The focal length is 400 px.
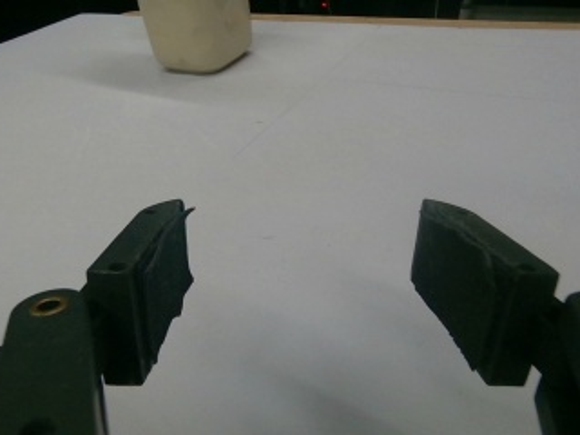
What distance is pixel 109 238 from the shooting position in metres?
0.198

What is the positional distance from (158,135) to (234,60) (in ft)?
0.471

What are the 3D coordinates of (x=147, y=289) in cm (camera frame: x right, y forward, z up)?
(-2.7, 7.3, -1.3)

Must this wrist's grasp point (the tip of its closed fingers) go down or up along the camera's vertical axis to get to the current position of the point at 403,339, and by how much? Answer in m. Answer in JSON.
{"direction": "down", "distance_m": 0.038}

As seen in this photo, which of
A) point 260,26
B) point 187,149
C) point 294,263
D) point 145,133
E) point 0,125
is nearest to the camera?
point 294,263

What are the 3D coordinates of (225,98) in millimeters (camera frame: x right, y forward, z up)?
(-52, 316, 96)

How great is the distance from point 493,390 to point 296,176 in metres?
0.140

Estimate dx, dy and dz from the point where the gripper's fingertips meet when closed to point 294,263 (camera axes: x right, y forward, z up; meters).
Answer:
(-0.001, 0.064, -0.014)

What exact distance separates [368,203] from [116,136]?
193mm

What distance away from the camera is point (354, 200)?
207mm

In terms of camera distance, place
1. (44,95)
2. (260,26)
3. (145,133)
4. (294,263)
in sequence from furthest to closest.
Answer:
(260,26) > (44,95) > (145,133) > (294,263)

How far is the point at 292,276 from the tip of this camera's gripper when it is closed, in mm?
62

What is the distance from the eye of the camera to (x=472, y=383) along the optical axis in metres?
0.132

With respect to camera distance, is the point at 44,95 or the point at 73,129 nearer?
the point at 73,129

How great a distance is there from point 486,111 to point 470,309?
0.734ft

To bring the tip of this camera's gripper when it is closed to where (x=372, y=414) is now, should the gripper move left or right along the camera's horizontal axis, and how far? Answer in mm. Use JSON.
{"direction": "right", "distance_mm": 23}

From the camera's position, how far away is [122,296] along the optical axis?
0.224 ft

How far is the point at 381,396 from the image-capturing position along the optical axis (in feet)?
0.428

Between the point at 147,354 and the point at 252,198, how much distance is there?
14.4cm

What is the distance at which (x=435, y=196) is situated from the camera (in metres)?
0.204

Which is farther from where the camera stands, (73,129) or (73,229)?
(73,129)

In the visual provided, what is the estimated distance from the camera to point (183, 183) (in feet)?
0.758

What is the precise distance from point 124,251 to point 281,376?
0.085 m

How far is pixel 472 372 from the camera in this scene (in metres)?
0.135

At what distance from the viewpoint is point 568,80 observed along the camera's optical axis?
0.941 feet

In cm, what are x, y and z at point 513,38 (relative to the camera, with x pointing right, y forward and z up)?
(19.7, 35.6, 15.8)

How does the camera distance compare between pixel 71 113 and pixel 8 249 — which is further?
pixel 71 113
